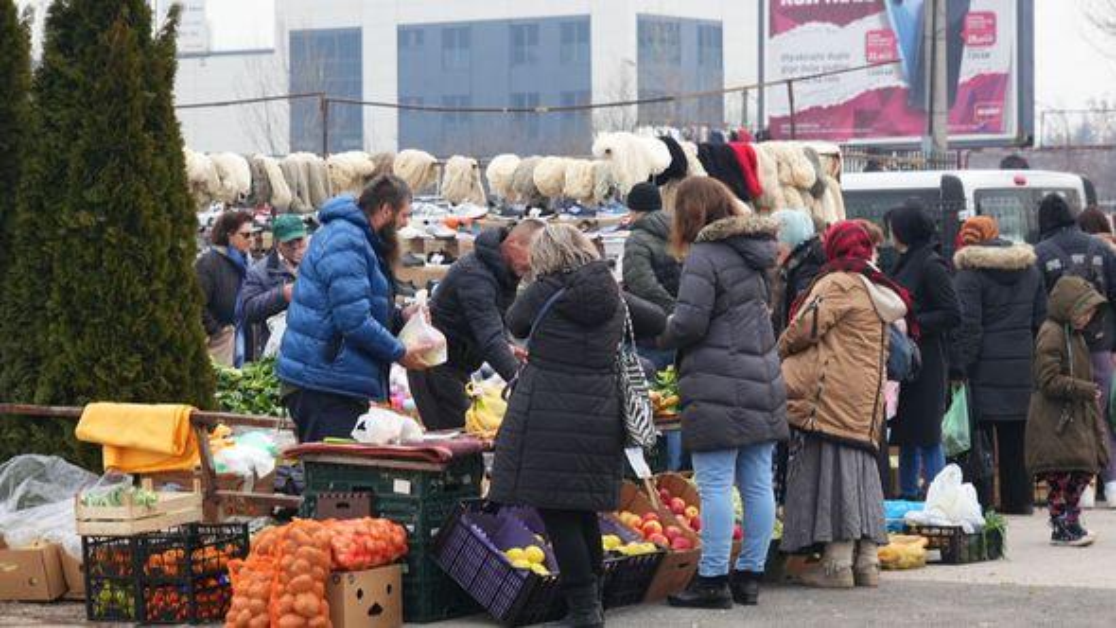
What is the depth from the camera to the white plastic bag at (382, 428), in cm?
963.3
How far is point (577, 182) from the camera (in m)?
17.719
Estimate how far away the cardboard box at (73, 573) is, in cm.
1034.4
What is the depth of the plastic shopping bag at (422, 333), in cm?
1018.8
